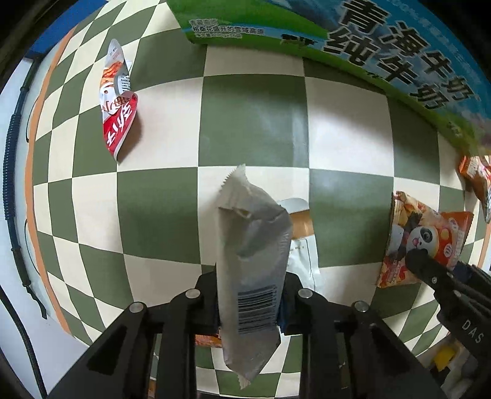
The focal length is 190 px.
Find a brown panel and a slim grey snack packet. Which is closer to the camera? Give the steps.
Brown panel: at (302, 233), depth: about 12.2 cm
Slim grey snack packet: at (253, 261), depth: about 6.2 cm
Depths: 6.2 < 12.2
Answer: slim grey snack packet
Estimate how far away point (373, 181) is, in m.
0.114
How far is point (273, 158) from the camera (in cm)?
11.7
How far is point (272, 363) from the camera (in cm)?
14.0
